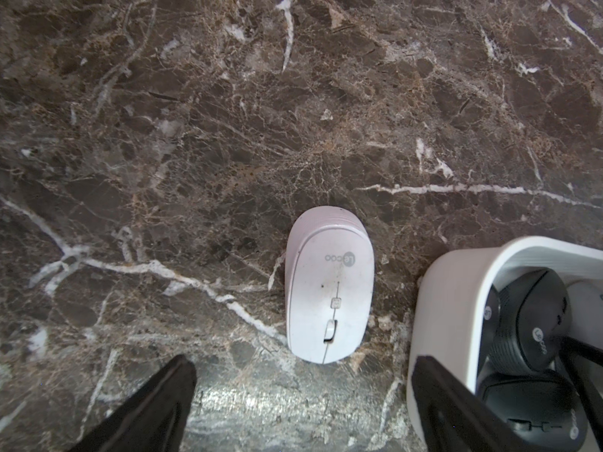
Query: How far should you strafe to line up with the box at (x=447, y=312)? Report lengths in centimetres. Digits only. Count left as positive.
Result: -9.1
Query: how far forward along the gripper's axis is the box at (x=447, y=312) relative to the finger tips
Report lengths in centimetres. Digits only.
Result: 5.7
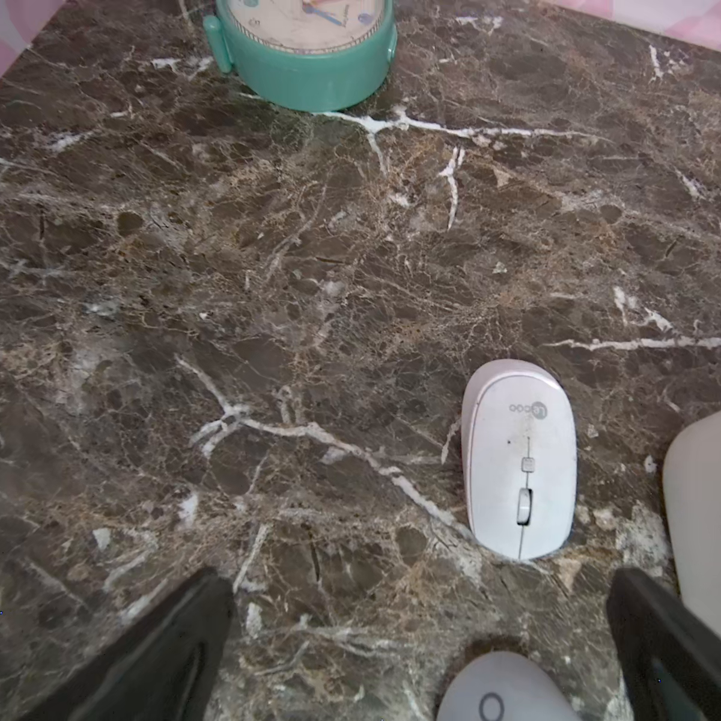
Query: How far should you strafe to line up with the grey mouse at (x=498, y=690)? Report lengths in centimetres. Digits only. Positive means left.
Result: -3.4
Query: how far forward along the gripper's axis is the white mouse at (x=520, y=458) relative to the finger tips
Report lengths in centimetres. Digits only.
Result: 9.5
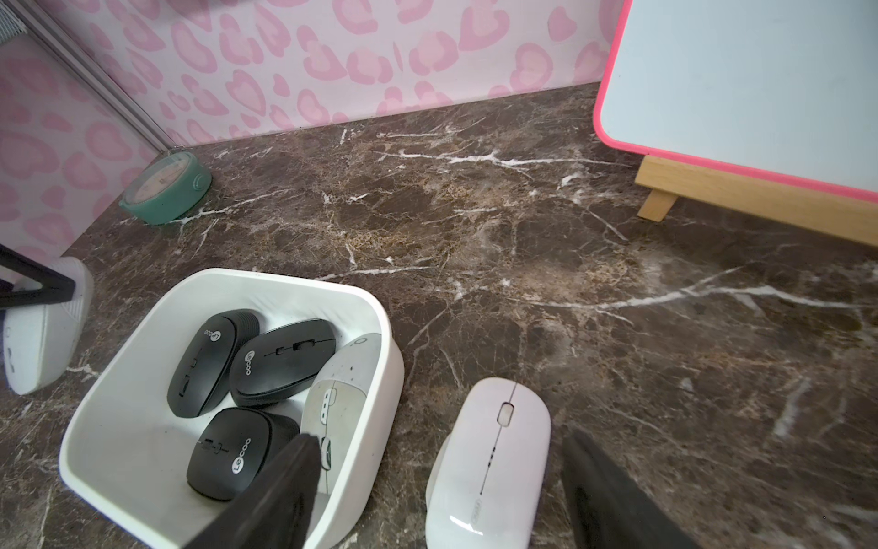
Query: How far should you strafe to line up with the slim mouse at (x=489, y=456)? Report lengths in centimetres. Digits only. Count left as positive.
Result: -3.1
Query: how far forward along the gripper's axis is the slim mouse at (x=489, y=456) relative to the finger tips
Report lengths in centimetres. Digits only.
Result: 5.5
